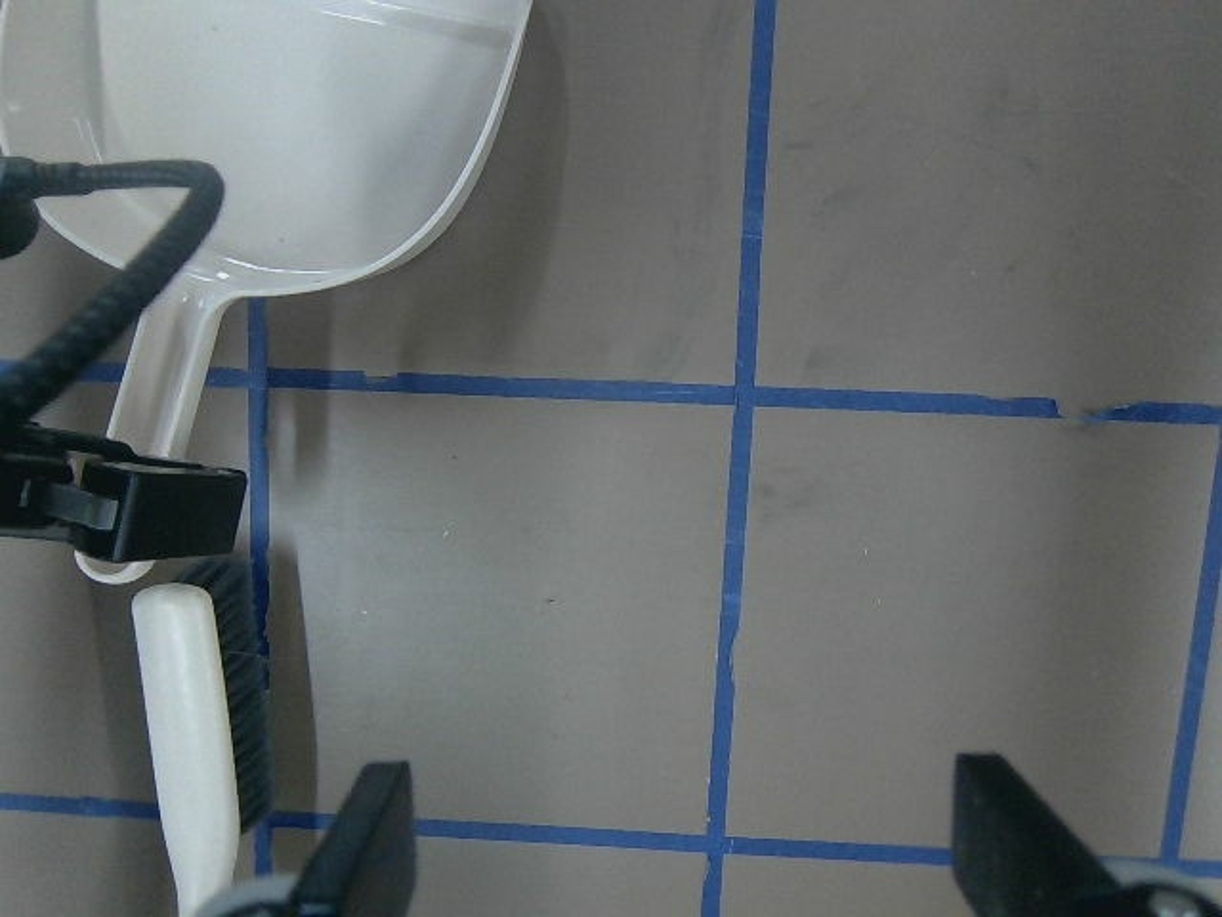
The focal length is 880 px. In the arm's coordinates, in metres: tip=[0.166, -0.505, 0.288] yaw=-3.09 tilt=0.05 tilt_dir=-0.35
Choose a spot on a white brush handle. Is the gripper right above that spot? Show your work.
White brush handle: at (176, 621)
Going straight down, the gripper lands at: (668, 531)
Error right in the picture ≈ -0.227 m
Error up in the picture ≈ -0.031 m
Picture right, in the arm's axes = (cos(yaw), sin(yaw)) = (cos(-3.09), sin(-3.09)) = (-0.999, -0.052)
Picture up, in the arm's axes = (-sin(yaw), cos(yaw)) = (0.052, -0.999)
Move = error right × picture right + error up × picture up = -0.227 × (-0.999, -0.052) + (-0.031) × (0.052, -0.999) = (0.225, 0.043) m
Target = tip + move = (0.166, -0.505) + (0.225, 0.043) = (0.391, -0.462) m
Distance to move = √(0.225² + 0.043²) = 0.229 m
Lined up (within 0.02 m)? 0.229 ≥ 0.02, so no
